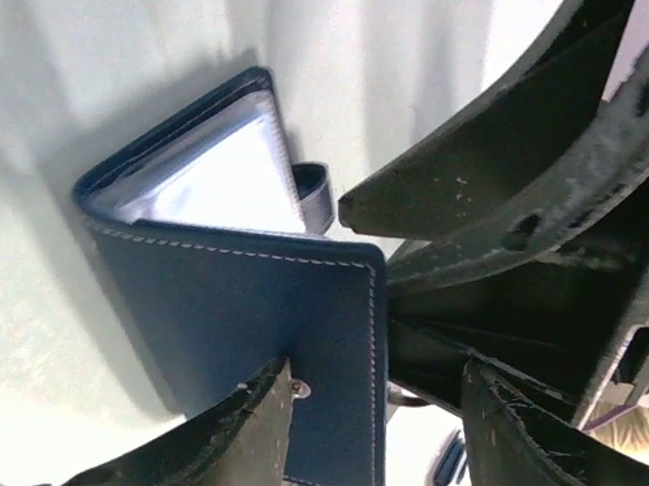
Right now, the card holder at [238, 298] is 0.04 meters from the gripper tips.
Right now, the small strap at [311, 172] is 0.10 meters from the gripper tips.
